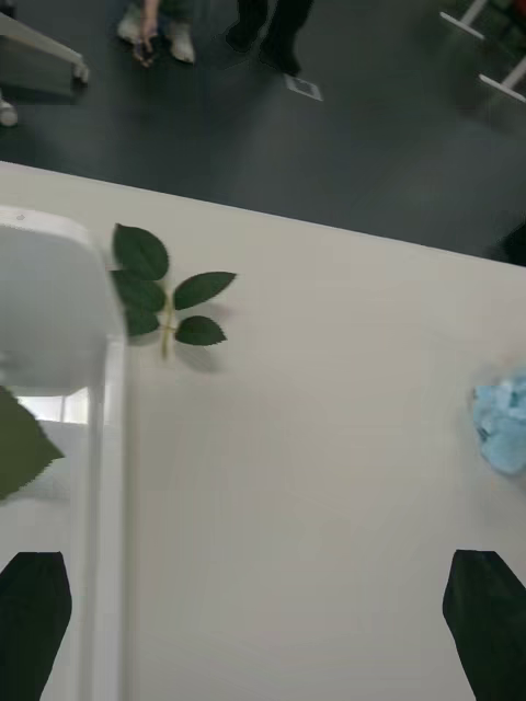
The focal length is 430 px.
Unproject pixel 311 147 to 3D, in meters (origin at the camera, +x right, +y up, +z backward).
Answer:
(0.248, 0.992, -2.083)

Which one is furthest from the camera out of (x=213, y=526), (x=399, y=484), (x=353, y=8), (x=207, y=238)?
(x=353, y=8)

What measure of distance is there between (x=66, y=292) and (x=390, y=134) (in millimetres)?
2726

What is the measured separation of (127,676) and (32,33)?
191.6 centimetres

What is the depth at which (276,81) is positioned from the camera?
226.0 cm

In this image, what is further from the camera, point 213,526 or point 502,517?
point 502,517

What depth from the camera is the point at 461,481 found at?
0.424m

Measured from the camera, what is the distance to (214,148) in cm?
176.6

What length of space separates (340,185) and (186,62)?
3.021ft

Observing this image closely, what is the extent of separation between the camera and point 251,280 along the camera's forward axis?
0.439m

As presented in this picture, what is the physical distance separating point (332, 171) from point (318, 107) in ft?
1.706

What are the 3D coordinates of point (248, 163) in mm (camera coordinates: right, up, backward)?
(-53, 792, -1812)

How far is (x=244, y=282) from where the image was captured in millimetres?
435

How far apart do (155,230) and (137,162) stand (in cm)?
130.1

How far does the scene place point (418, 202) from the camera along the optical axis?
2.265 metres

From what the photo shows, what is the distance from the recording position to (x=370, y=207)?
2049 millimetres

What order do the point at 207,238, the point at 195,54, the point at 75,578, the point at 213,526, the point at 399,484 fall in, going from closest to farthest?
the point at 75,578, the point at 213,526, the point at 399,484, the point at 207,238, the point at 195,54

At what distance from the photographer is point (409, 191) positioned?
7.468ft

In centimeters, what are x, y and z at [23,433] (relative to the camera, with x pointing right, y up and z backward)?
(-12.7, -4.4, -22.9)

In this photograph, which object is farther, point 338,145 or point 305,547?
point 338,145

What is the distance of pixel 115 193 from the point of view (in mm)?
422

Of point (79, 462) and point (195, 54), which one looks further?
point (195, 54)

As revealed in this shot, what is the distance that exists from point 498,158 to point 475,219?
1007mm
